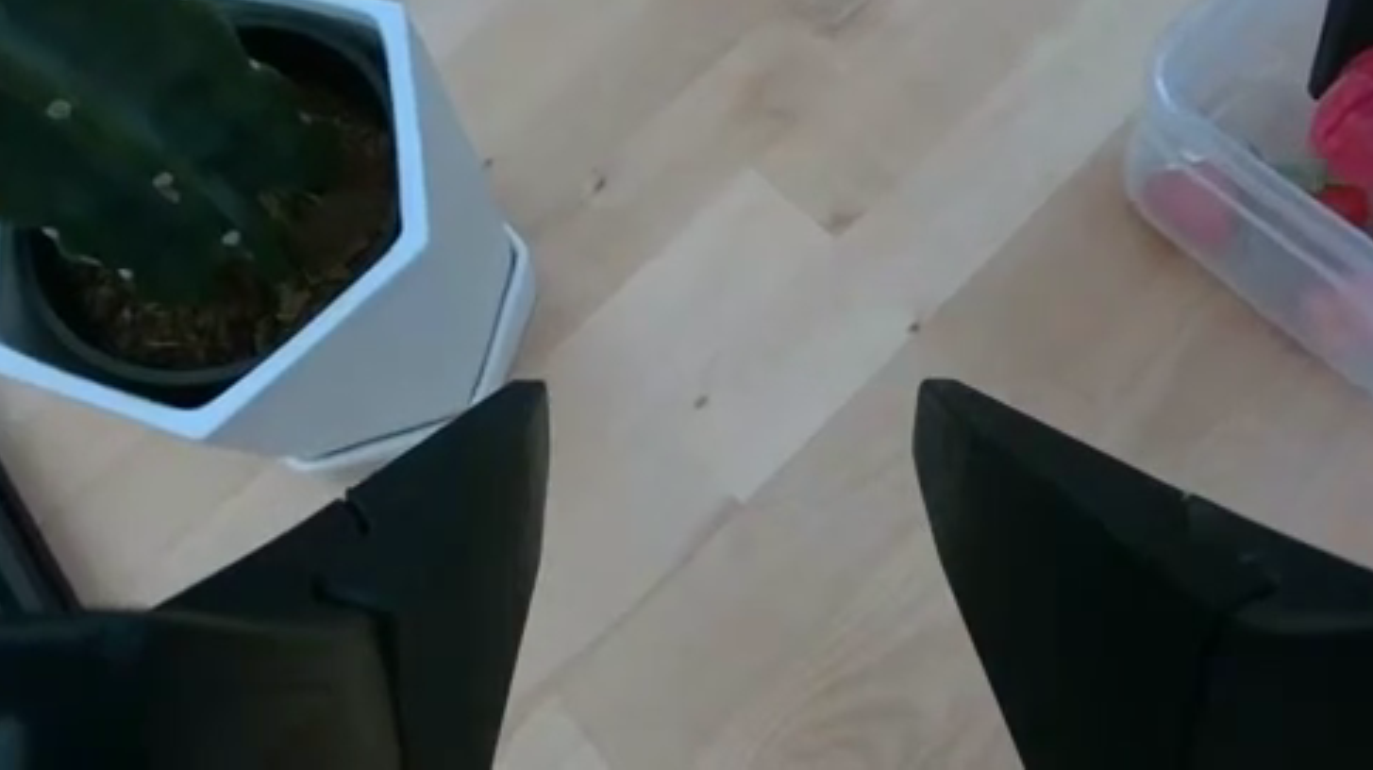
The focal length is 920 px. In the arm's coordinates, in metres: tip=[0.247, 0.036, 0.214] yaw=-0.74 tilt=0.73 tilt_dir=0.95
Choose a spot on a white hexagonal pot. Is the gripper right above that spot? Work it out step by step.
White hexagonal pot: pixel (400, 355)
Going straight down, the gripper lands at: (757, 561)
Offset right in the image: about -0.102 m
Offset up in the image: about 0.053 m
Image right, in the arm's axes = (cos(yaw), sin(yaw)) = (cos(-0.74), sin(-0.74)) = (0.738, -0.674)
Image up, in the arm's axes = (-sin(yaw), cos(yaw)) = (0.674, 0.738)
Move = offset right * image right + offset up * image up = -0.102 * (0.738, -0.674) + 0.053 * (0.674, 0.738) = (-0.040, 0.108) m
Target = tip + move = (0.247, 0.036) + (-0.040, 0.108) = (0.207, 0.144) m
Distance to move = sqrt((-0.040)^2 + 0.108^2) = 0.115 m
Lined up (within 0.02 m)? 0.115 >= 0.02, so no
